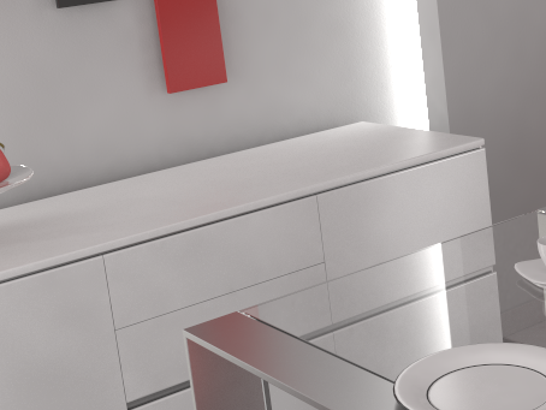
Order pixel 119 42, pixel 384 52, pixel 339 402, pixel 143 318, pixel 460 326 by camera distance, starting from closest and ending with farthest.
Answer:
pixel 339 402 < pixel 460 326 < pixel 143 318 < pixel 119 42 < pixel 384 52

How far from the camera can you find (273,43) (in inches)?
136

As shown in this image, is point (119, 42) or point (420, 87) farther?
point (420, 87)

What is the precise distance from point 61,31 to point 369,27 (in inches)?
43.5

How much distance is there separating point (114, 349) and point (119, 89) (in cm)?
94

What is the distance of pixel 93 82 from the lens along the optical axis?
3.16 m

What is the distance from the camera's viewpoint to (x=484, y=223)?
3.14 meters

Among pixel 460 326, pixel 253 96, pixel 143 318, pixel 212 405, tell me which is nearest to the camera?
pixel 460 326

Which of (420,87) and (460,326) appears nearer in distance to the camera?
(460,326)

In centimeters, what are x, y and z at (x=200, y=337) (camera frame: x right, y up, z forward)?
(-10, -18, 151)

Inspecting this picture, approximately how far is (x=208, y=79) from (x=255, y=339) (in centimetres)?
192

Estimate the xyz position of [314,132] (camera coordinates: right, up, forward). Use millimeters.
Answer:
(141, 244, 3598)

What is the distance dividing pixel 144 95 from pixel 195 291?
828 millimetres

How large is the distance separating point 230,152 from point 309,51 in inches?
17.4

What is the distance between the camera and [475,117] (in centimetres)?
369

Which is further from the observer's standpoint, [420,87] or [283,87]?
[420,87]

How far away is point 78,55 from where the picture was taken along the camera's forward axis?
10.3ft

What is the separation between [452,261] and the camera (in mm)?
1673

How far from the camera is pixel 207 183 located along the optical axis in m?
2.98

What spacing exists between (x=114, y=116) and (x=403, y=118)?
1.10 m

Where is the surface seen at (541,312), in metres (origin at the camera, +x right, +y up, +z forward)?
(0.36, -0.14, 1.42)

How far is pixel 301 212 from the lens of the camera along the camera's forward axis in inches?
110

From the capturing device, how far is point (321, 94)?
359cm
